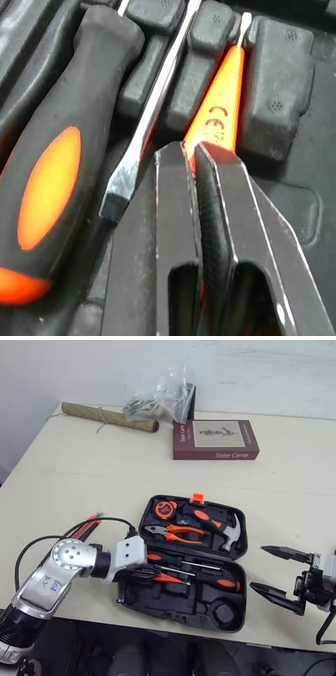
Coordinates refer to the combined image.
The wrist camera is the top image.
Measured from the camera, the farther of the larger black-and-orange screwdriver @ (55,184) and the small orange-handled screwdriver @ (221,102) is the small orange-handled screwdriver.
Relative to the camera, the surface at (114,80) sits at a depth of 10.9 cm.
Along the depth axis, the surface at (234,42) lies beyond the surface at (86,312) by 3.2 cm.
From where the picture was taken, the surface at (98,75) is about 10.6 cm away.
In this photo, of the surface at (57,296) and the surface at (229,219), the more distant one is the surface at (57,296).
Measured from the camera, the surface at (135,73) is 11.3 cm away.
